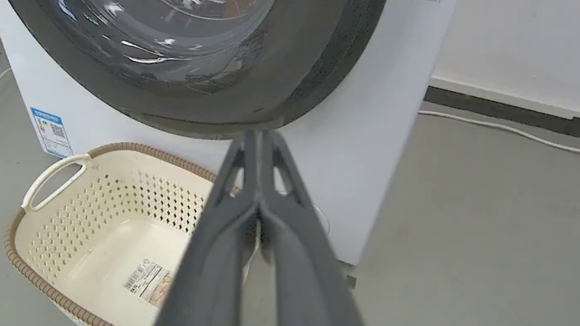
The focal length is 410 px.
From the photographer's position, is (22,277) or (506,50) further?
(506,50)

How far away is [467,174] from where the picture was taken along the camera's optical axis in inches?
34.43

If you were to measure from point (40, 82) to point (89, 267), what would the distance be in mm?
305

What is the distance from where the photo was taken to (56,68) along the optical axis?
0.579 meters

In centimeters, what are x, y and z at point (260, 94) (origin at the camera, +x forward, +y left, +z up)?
(44.0, 3.2, 7.5)

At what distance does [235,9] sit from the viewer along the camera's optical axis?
0.456 metres

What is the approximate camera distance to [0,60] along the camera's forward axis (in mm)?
1013

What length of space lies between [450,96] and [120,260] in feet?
2.640

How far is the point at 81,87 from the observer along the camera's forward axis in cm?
58.9

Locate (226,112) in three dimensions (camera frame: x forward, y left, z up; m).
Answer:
(0.472, 0.075, 0.059)

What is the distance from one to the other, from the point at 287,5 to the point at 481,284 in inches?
21.84

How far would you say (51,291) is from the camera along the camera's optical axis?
0.441 metres

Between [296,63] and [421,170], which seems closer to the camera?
[296,63]

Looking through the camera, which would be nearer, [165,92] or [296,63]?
[296,63]

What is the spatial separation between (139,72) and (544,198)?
784mm

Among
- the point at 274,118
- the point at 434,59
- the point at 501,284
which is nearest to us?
the point at 434,59

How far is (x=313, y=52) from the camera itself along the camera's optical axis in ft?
1.266

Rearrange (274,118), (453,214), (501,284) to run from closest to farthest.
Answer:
(274,118) < (501,284) < (453,214)

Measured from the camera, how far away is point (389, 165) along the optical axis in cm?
50.2

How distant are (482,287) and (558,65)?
51.6 centimetres

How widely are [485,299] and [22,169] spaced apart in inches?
33.18

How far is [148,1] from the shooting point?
1.644 feet

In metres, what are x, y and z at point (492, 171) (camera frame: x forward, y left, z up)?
(0.885, -0.413, -0.016)
